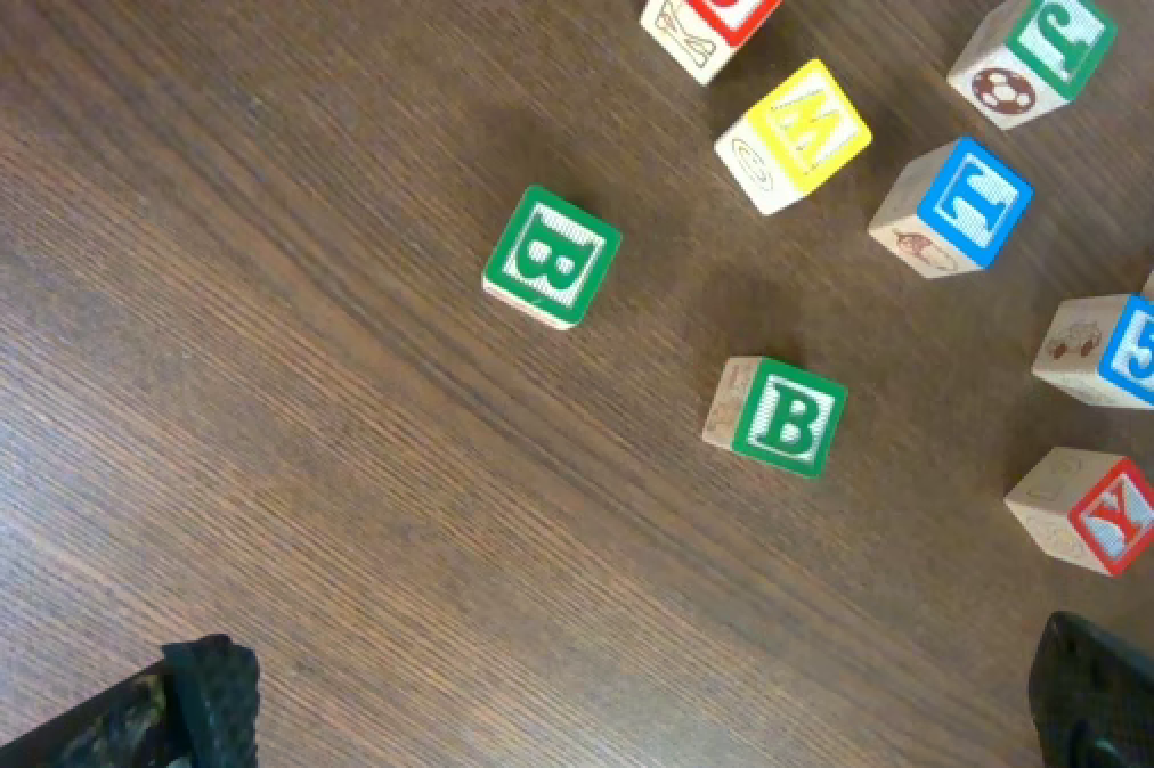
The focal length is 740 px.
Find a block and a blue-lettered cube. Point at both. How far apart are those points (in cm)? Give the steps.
Block: at (799, 135), depth ≈ 21.6 cm
Blue-lettered cube: at (1114, 356), depth ≈ 23.8 cm
Gap in the image plane ≈ 12.5 cm
Depth gap = 23.8 - 21.6 = 2.2 cm
Total distance = √(gap in the image plane² + depth gap²) = √(12.5² + 2.2²) = 12.7 cm
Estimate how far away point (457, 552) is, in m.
0.236
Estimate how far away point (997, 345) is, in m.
0.265
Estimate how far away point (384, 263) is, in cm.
22.7
